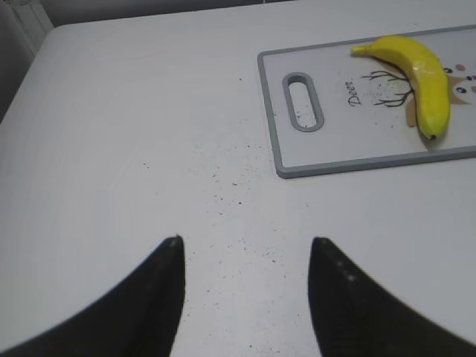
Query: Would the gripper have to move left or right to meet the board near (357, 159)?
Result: Right, judging by the image.
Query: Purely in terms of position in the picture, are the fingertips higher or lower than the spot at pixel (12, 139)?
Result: The fingertips are lower in the picture.
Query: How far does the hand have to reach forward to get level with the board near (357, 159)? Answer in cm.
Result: Roughly 27.8 centimetres ahead of the tips.
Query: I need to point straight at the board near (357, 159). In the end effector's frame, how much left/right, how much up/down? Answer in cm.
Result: Move 12.4 centimetres to the right and 5.9 centimetres down.
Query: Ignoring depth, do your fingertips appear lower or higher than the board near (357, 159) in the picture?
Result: In the picture, the fingertips appear lower than the board near (357, 159).
